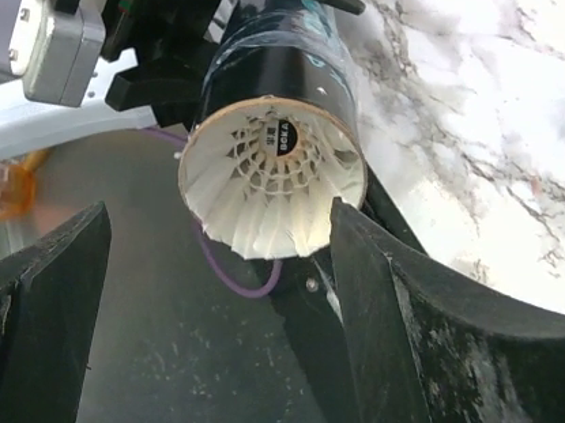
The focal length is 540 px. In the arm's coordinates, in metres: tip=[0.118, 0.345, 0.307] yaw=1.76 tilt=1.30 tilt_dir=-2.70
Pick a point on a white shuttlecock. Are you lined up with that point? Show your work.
White shuttlecock: pixel (266, 166)
Spot straight below the gripper: (522, 277)
Error right in the image ≈ -0.018 m
Error up in the image ≈ 0.028 m
Image right, in the arm's axes = (cos(yaw), sin(yaw)) = (cos(1.76), sin(1.76)) = (-0.188, 0.982)
Image up, in the arm's axes = (-sin(yaw), cos(yaw)) = (-0.982, -0.188)
Move = error right × image right + error up × image up = -0.018 × (-0.188, 0.982) + 0.028 × (-0.982, -0.188) = (-0.024, -0.023) m
Goal = tip + move = (0.118, 0.345) + (-0.024, -0.023) = (0.094, 0.322) m
Distance to move = √((-0.024)² + (-0.023)²) = 0.033 m
Lined up (within 0.02 m)? 0.033 ≥ 0.02, so no
